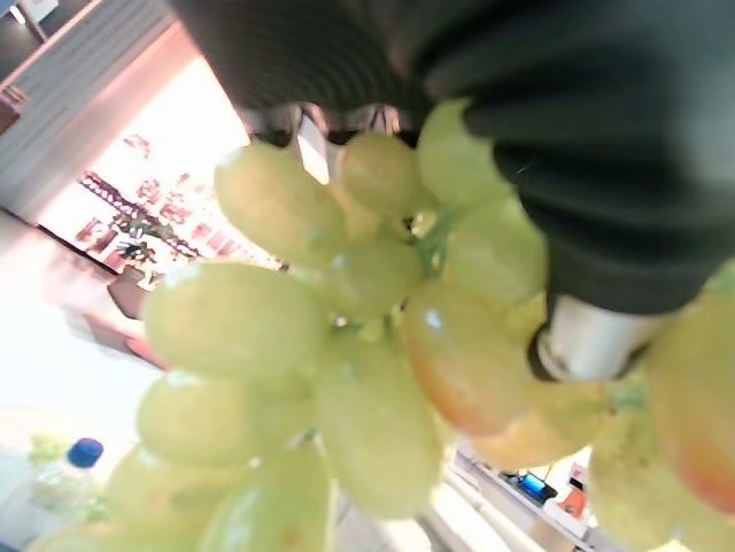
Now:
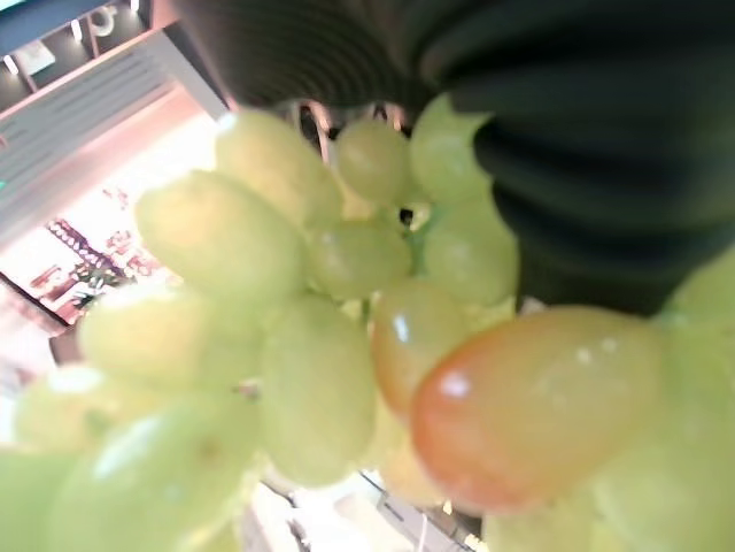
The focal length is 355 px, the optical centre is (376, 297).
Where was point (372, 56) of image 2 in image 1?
on the gripper
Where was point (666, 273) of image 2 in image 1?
on the gripper
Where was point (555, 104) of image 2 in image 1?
on the gripper
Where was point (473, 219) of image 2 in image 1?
moved
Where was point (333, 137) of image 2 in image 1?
on the gripper
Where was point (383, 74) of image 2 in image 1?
on the gripper
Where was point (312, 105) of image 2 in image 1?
on the gripper
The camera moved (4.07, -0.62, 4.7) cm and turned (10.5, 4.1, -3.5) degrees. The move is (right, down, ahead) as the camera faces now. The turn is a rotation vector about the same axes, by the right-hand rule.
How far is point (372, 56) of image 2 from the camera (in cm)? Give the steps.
Match in image 1: it moves with the camera, so can't triangulate
Depth by eye ≈ 6.3 cm
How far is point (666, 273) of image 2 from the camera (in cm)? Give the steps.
Match in image 1: it moves with the camera, so can't triangulate
Depth by eye ≈ 5.3 cm
